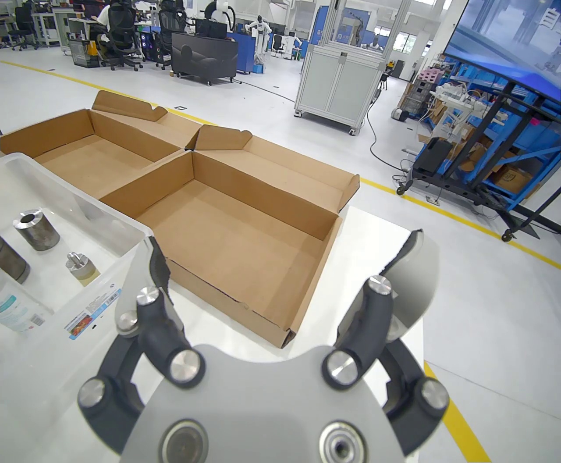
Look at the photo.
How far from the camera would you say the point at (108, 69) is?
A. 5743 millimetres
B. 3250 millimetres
B

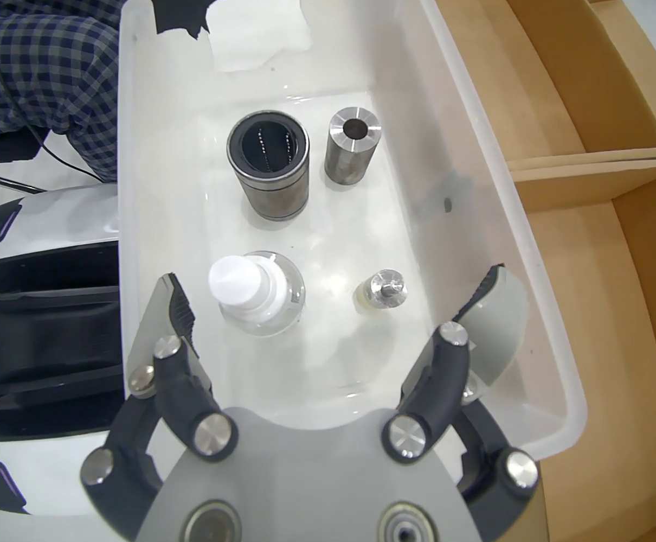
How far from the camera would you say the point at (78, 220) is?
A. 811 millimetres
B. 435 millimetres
B

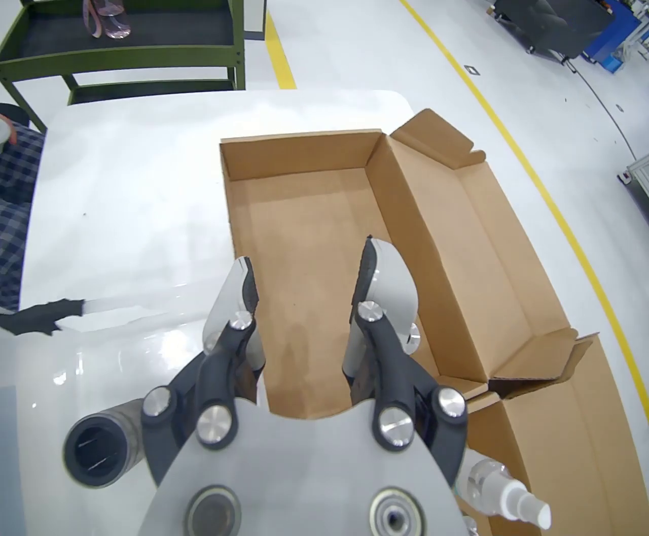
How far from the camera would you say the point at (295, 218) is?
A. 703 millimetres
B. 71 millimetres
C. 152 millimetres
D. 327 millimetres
D

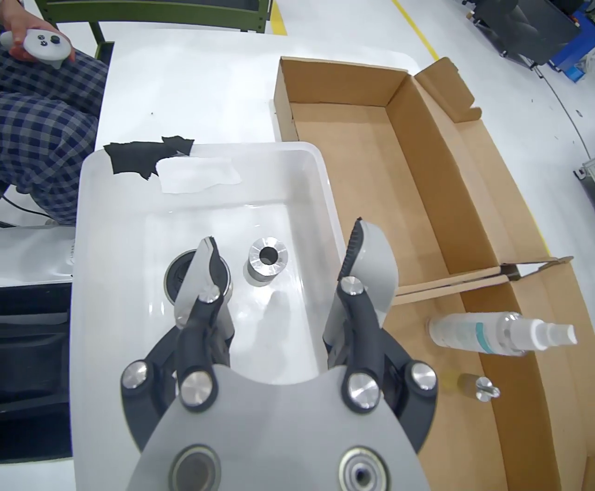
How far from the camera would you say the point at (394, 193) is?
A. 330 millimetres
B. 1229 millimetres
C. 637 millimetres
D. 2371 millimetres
A

